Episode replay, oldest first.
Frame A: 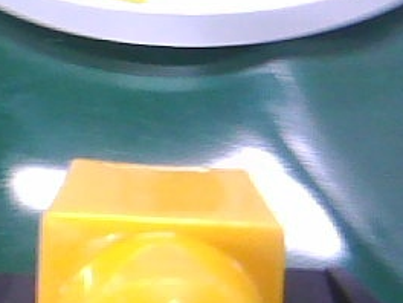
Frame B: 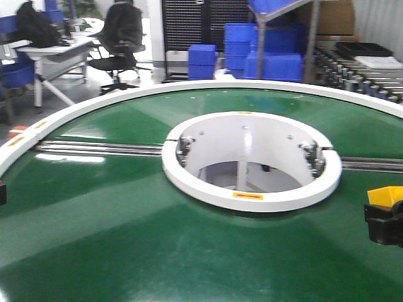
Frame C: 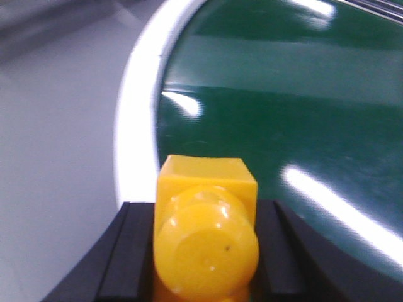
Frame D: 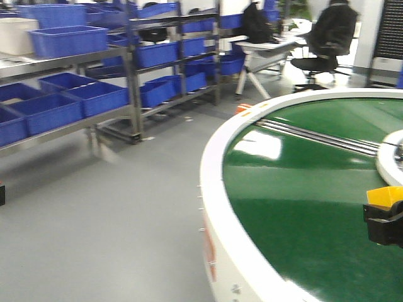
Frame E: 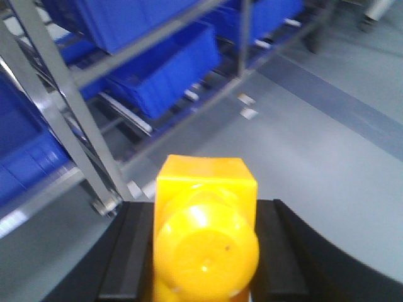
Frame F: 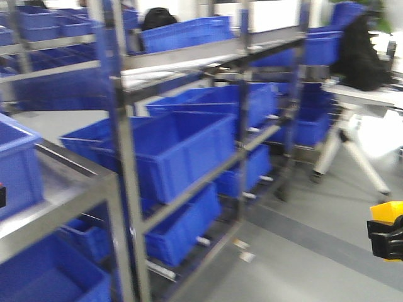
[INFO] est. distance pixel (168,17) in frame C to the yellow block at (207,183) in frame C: 69.3 cm
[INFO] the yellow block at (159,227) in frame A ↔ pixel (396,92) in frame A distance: 47.4 cm
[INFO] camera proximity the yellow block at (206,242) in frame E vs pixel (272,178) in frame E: the yellow block at (206,242) in frame E
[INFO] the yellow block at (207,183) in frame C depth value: 9.7 cm
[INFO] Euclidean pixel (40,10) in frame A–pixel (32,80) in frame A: 5.5 cm
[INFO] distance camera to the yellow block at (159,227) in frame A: 9.8 cm
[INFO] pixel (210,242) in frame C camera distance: 8.1 cm
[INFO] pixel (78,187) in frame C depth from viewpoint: 126.0 cm
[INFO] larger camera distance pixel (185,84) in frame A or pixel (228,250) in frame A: pixel (185,84) in frame A
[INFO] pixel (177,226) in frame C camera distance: 8.3 cm
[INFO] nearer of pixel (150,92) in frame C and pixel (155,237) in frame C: pixel (155,237) in frame C
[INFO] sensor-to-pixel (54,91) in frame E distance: 78.5 cm
